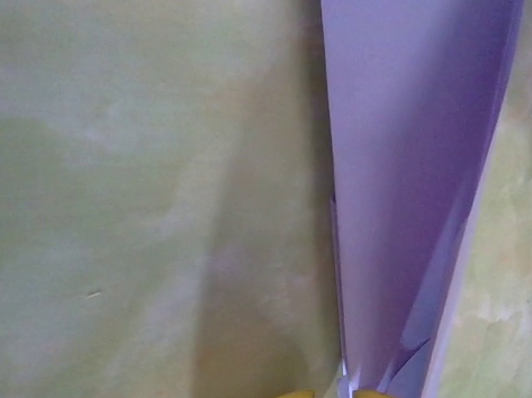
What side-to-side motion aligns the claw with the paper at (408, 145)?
1.7 centimetres right
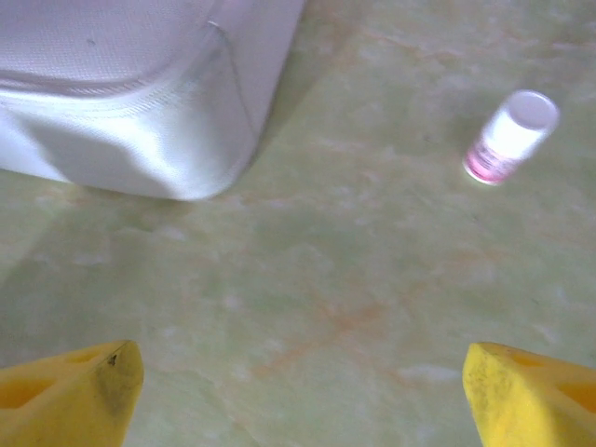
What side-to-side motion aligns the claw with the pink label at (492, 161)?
10.4 centimetres right
